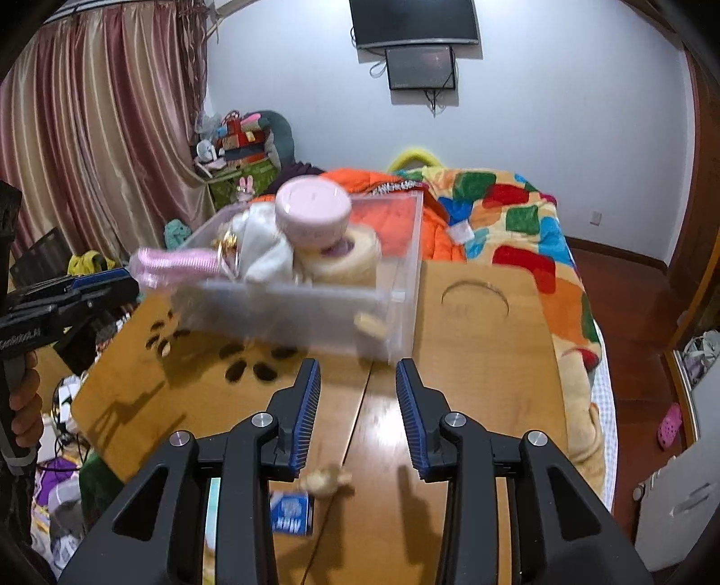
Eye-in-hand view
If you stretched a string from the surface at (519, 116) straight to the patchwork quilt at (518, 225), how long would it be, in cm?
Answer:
I get 118.9 centimetres.
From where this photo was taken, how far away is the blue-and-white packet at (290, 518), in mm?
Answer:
I'd estimate 123 millimetres.
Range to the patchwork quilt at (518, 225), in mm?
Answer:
Maybe 600 millimetres.
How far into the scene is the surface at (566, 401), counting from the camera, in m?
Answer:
0.250 metres or so.
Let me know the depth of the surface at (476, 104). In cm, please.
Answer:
Somewhere near 121.9 centimetres.
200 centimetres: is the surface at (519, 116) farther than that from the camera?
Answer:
Nope
